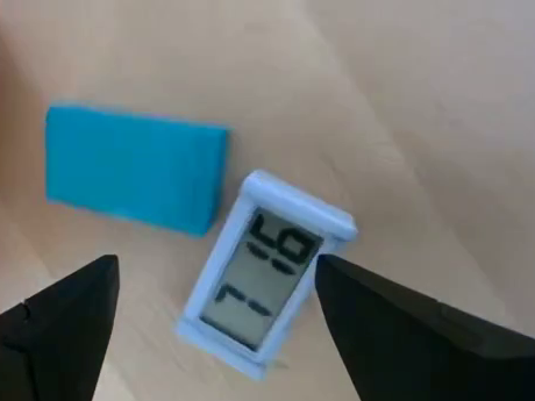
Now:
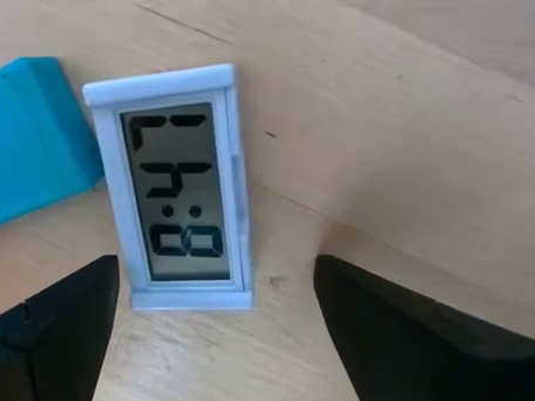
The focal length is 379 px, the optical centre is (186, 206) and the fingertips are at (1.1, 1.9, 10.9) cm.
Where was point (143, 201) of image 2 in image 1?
[232, 266]
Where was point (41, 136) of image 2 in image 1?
[193, 185]
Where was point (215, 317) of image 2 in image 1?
[220, 366]
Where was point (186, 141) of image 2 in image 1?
[289, 248]
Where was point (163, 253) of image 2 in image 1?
[219, 305]
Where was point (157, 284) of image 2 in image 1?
[200, 323]
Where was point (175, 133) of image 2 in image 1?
[285, 238]
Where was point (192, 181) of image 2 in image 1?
[274, 275]
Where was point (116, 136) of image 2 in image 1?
[246, 218]
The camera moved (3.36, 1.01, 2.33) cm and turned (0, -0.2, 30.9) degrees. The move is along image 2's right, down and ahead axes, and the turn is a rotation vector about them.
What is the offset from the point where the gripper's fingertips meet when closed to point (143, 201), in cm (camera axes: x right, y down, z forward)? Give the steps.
In image 1: (232, 266)
Lens distortion: small
Without the rotation = (232, 266) rotated by (0, 0.2, -30.9) degrees = (258, 234)
Disparity in x = 258 - 143 = 115 px
Pixels from centre = 258 - 186 = 72 px
Depth = (focal length × move right - pixels from centre × move ahead) / disparity = (379 × 3.36 - 72 × 2.33) / 115 = (1273.44 - 167.76) / 115 = 1105.68 / 115 = 9.6 cm
Right of the camera = (x - centre x) × depth / focal length = (143 - 186) × 9.6 / 379 = -1.1 cm
Down from the camera = (y - centre y) × depth / focal length = (201 - 206) × 9.6 / 379 = -0.1 cm
From the fingertips = (right, down, depth) - fingertips = (-1.1, -0.1, 9.6) - (1.1, 1.9, 10.9) = (-2.2, -2.0, -1.3) cm
Between the fingers? no
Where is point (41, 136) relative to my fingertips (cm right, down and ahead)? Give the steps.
In image 1: (193, 185)
Lens distortion: small
Without the rotation = (193, 185) rotated by (0, 0.2, -30.9) degrees = (182, 184)
Disparity in x = 182 - 41 = 141 px
Pixels from centre = 182 - 186 = -4 px
Depth = (focal length × move right - pixels from centre × move ahead) / disparity = (379 × 3.36 - (-4) × 2.33) / 141 = (1273.44 - (-9.32)) / 141 = 1282.76 / 141 = 9.1 cm
Right of the camera = (x - centre x) × depth / focal length = (41 - 186) × 9.1 / 379 = -3.5 cm
Down from the camera = (y - centre y) × depth / focal length = (136 - 206) × 9.1 / 379 = -1.7 cm
From the fingertips = (right, down, depth) - fingertips = (-3.5, -1.7, 9.1) - (1.1, 1.9, 10.9) = (-4.6, -3.6, -1.8) cm
Between the fingers? no
